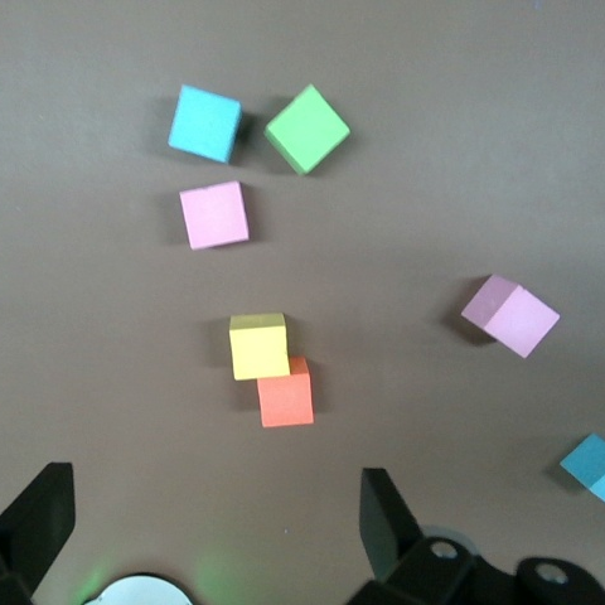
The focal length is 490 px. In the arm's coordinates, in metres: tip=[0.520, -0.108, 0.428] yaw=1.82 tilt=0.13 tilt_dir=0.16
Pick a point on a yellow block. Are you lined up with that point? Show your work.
Yellow block: pixel (260, 356)
Spot straight below the gripper: (243, 282)
Offset right in the picture ≈ 0.017 m
Offset up in the picture ≈ -0.074 m
Picture right, in the arm's axes = (cos(yaw), sin(yaw)) = (cos(1.82), sin(1.82)) = (-0.247, 0.969)
Picture up, in the arm's axes = (-sin(yaw), cos(yaw)) = (-0.969, -0.247)
Move = offset right × picture right + offset up × picture up = 0.017 × (-0.247, 0.969) + (-0.074) × (-0.969, -0.247) = (0.068, 0.035) m
Target = tip + move = (0.520, -0.108) + (0.068, 0.035) = (0.588, -0.073) m
Length of the move = √(0.068² + 0.035²) = 0.076 m
Lined up (within 0.02 m)? 0.076 ≥ 0.02, so no
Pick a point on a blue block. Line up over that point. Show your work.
Blue block: pixel (207, 116)
Spot straight below the gripper: (243, 282)
Offset right in the picture ≈ -0.031 m
Offset up in the picture ≈ 0.180 m
Picture right, in the arm's axes = (cos(yaw), sin(yaw)) = (cos(1.82), sin(1.82)) = (-0.247, 0.969)
Picture up, in the arm's axes = (-sin(yaw), cos(yaw)) = (-0.969, -0.247)
Move = offset right × picture right + offset up × picture up = -0.031 × (-0.247, 0.969) + 0.180 × (-0.969, -0.247) = (-0.167, -0.074) m
Target = tip + move = (0.520, -0.108) + (-0.167, -0.074) = (0.353, -0.182) m
Length of the move = √((-0.167)² + (-0.074)²) = 0.183 m
Lined up before moving (within 0.02 m)? 0.183 ≥ 0.02, so no
